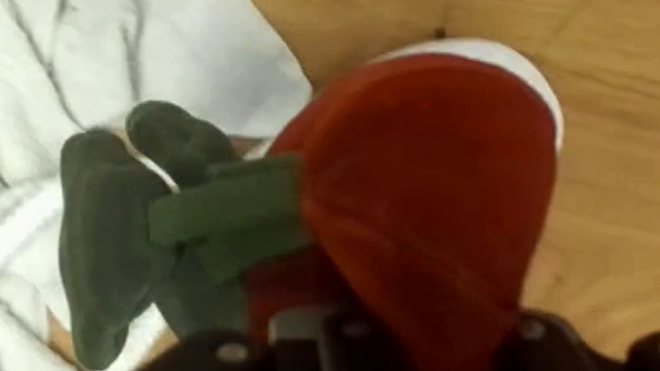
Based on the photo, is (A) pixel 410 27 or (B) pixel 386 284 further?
(A) pixel 410 27

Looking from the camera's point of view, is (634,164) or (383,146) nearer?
(383,146)

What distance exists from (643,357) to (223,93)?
29.7 centimetres

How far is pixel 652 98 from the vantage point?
1.433ft

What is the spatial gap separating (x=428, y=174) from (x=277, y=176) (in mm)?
30

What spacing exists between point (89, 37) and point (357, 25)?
0.123 meters

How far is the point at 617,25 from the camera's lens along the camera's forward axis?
0.426 meters

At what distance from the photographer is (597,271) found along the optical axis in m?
0.457

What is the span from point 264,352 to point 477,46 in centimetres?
31.4

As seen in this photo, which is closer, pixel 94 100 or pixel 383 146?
pixel 383 146

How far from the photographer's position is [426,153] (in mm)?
149

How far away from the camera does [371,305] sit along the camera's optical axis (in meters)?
0.134

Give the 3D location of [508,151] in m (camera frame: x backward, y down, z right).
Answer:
(-0.151, -0.006, 0.029)

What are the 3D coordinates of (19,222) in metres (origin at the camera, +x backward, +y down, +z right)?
(-0.386, 0.017, -0.140)

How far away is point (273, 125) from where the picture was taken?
0.405 metres

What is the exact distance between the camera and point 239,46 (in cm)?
39.8

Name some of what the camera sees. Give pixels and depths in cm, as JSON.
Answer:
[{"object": "grey-white rag", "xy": [24, 71], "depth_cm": 36.3}]

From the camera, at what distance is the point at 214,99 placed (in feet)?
1.317
